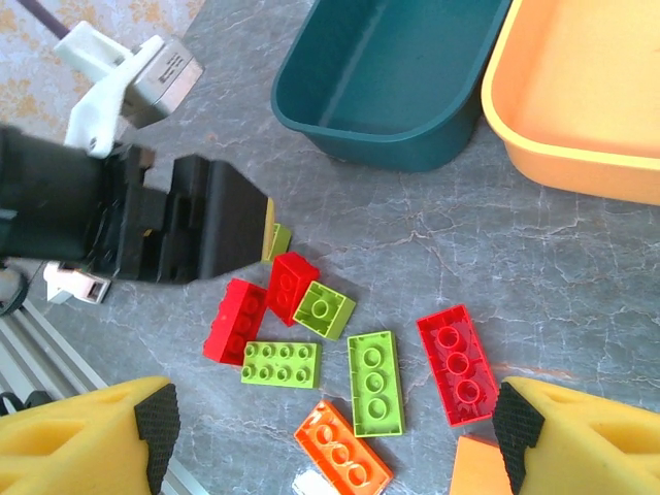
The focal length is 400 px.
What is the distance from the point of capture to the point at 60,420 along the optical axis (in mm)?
69

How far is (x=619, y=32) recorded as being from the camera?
0.280 metres

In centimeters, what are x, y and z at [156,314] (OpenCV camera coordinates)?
(-17.3, 6.8, 38.9)

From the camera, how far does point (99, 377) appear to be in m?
0.393

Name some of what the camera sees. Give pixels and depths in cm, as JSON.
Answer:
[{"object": "green brick", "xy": [373, 383], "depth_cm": 26.6}, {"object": "red brick", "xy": [456, 363], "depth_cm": 23.8}, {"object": "orange brick", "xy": [340, 447], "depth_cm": 25.8}]

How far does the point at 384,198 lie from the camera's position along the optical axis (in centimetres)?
32.2

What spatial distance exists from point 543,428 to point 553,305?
0.636 ft

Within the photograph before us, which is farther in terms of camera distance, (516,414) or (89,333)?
(89,333)

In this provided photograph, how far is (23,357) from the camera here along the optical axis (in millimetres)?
462

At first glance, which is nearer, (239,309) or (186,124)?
(239,309)

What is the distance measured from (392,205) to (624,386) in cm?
18.4

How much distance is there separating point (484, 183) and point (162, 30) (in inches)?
22.26

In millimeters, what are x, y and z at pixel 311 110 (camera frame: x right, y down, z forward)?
(-20, -120, 364)

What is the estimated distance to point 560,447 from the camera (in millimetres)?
68

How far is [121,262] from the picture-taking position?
16.4cm

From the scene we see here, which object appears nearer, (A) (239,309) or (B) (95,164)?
(B) (95,164)

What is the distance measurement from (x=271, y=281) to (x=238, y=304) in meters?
0.031

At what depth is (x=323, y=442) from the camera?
26.2 cm
